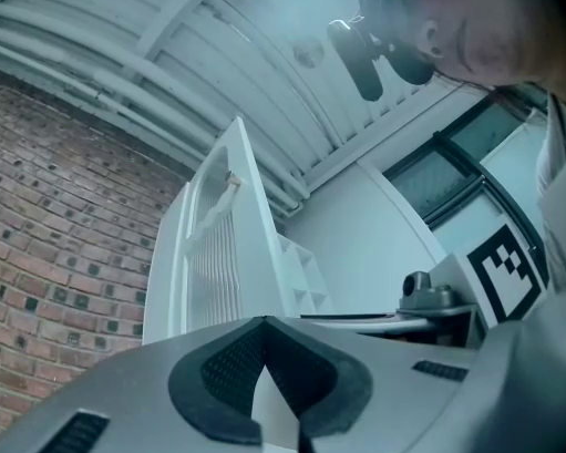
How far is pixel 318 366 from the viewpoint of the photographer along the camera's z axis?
0.201 ft

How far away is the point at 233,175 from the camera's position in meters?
0.249

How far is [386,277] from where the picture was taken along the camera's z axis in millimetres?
1143

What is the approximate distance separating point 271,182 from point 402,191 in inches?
55.23

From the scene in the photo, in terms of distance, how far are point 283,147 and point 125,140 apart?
4.349 feet

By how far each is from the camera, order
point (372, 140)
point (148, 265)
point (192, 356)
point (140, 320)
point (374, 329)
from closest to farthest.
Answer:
1. point (192, 356)
2. point (374, 329)
3. point (140, 320)
4. point (148, 265)
5. point (372, 140)

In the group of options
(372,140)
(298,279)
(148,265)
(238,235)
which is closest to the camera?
(238,235)

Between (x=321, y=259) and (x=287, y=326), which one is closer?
(x=287, y=326)

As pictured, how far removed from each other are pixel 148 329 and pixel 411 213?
5.504ft

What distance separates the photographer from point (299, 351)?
0.235 ft

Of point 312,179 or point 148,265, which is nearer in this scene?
point 148,265

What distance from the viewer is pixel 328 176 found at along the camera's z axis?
5.710 feet

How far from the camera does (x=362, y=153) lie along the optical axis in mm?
1606

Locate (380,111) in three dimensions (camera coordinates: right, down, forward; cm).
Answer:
(105.3, -121.2, 148.9)

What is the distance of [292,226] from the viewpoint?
1.874m

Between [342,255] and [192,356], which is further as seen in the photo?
[342,255]

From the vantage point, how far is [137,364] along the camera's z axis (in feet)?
0.125

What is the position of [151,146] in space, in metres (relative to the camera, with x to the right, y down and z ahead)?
(-0.869, -0.560, 0.869)

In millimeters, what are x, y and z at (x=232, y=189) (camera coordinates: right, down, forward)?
(-76, -56, 242)

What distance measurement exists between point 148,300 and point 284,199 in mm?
1338

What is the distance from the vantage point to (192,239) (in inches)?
12.96

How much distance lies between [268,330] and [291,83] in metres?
1.635

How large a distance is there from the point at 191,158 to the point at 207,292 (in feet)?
3.892
